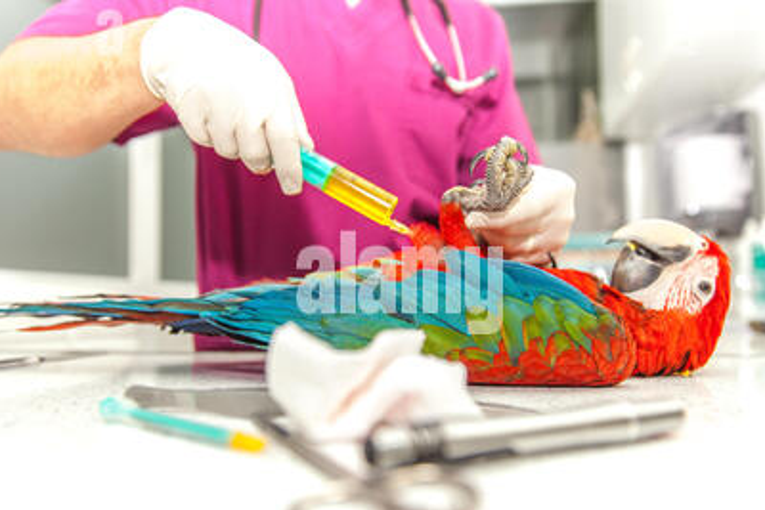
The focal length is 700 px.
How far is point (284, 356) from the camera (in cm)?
29.3
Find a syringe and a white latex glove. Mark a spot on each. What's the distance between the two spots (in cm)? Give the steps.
Syringe: at (350, 190), depth ~ 47.8 cm
White latex glove: at (226, 92), depth ~ 51.3 cm
Offset across the image ~ 12.1 cm
Depth offset = 51.3 - 47.8 = 3.5 cm
Total distance = sqrt(offset across the image**2 + depth offset**2) = sqrt(12.1**2 + 3.5**2) = 12.6 cm
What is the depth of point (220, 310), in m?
0.45
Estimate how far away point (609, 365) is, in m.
0.43
